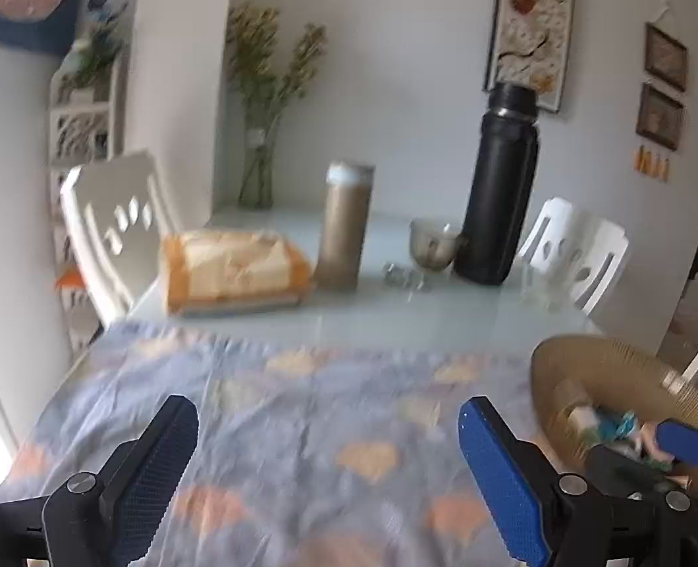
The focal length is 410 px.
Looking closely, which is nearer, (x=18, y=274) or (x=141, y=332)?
(x=141, y=332)

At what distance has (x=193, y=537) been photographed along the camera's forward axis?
0.221 m

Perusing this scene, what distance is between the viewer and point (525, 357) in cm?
52.2

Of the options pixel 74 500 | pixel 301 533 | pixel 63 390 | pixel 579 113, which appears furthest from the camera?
pixel 579 113

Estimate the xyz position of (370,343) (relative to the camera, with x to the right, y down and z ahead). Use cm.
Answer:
(2.7, 7.5, 50.1)

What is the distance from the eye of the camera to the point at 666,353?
2.335 meters

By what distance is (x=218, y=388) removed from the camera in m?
0.371

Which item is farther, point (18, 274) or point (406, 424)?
point (18, 274)

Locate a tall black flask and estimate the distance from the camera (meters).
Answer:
(500, 183), 0.671 meters

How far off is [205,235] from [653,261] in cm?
162.8

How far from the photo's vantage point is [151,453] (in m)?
0.082

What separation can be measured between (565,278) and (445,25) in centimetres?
75.0

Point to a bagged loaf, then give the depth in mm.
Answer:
(230, 269), 500 mm

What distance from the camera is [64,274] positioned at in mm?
959

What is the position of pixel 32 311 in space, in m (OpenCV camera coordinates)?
(-0.919, 0.076, 0.913)

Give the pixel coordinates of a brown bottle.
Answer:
(346, 229)

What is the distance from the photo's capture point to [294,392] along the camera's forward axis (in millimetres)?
386

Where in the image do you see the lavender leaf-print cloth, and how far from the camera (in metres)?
(329, 512), 0.265 metres

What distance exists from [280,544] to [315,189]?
3.212 ft

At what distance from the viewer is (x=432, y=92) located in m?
1.015

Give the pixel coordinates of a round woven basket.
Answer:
(612, 361)

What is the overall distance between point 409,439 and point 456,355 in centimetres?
17.9

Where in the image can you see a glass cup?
(434,242)
